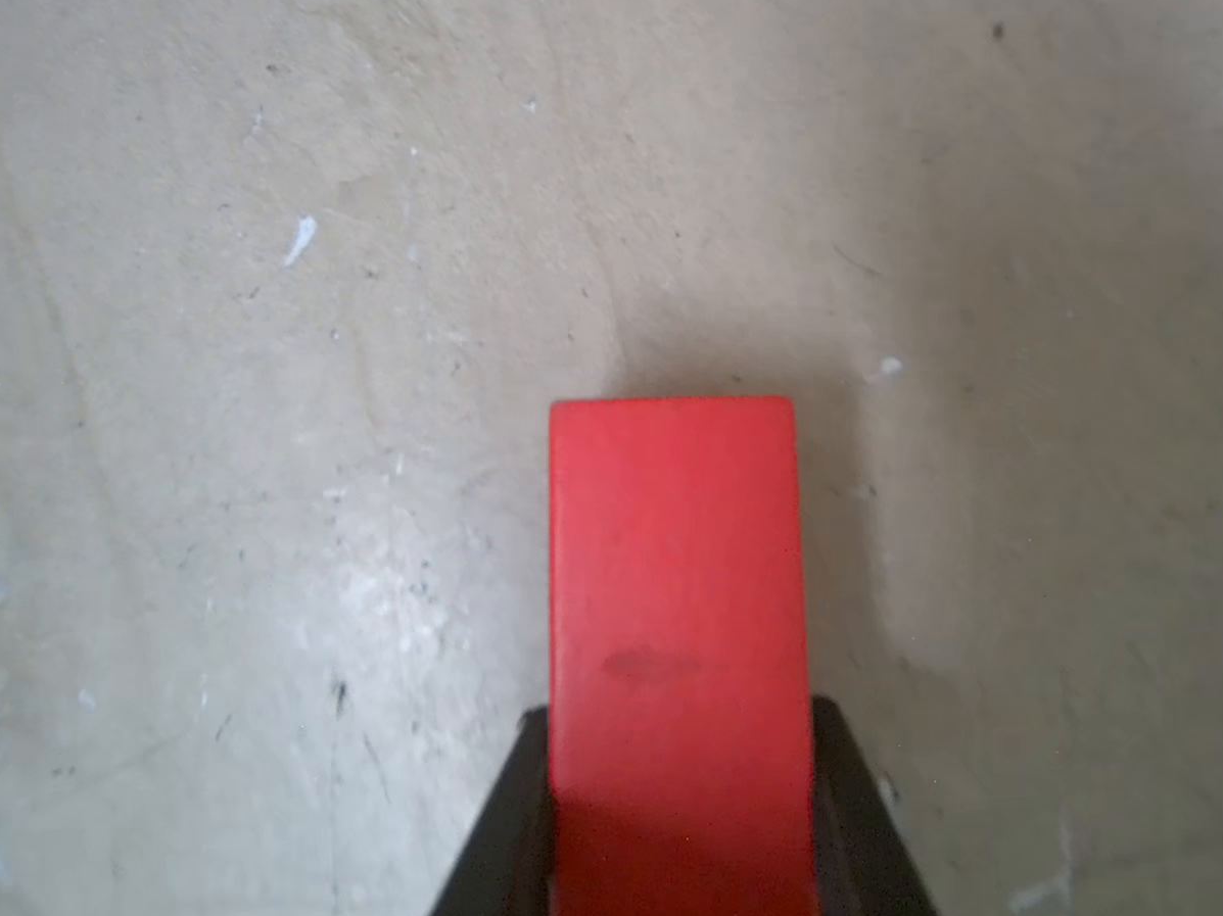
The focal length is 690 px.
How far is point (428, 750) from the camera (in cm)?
11.1
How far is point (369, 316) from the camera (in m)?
0.119
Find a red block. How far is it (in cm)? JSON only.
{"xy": [683, 883], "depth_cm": 7.6}
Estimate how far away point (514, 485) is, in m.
0.116
